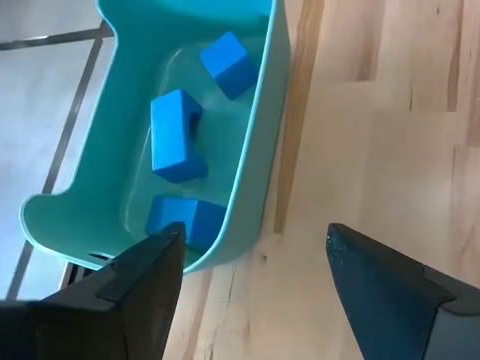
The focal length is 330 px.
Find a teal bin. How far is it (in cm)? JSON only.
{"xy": [83, 223], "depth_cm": 22.5}
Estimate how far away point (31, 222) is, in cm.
19.5
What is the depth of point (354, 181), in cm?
20.0
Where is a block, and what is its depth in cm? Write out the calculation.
Location: (229, 65)
Edge pixels: (214, 43), (247, 88)
Span in pixels = √((247 - 214)² + (88 - 43)²) = 56 px
Physical span ≈ 4.0 cm
Depth = focal length · physical span / span in pixels = 330 · 4.0 / 56 = 23.6 cm
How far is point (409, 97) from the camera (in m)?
0.20
